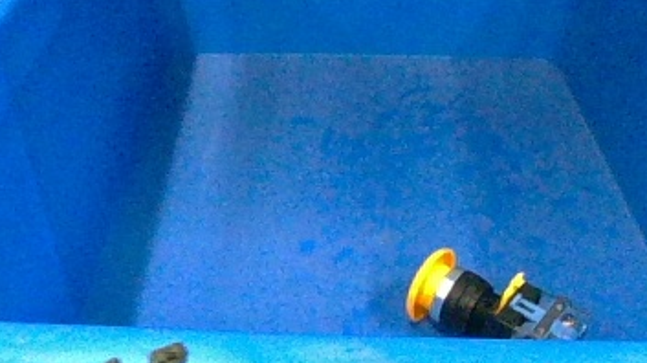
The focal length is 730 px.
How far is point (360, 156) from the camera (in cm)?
47.6
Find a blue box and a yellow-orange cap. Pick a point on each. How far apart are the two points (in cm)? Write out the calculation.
Blue box: at (279, 63), depth ≈ 56.7 cm
Yellow-orange cap: at (442, 261), depth ≈ 36.2 cm
Difference across the image ≈ 16.6 cm
Depth difference = 56.7 − 36.2 = 20.5 cm
Straight-line distance = √(difference across the image² + depth difference²) = √(16.6² + 20.5²) = 26.4 cm
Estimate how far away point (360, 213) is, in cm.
43.2
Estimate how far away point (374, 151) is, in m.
0.481
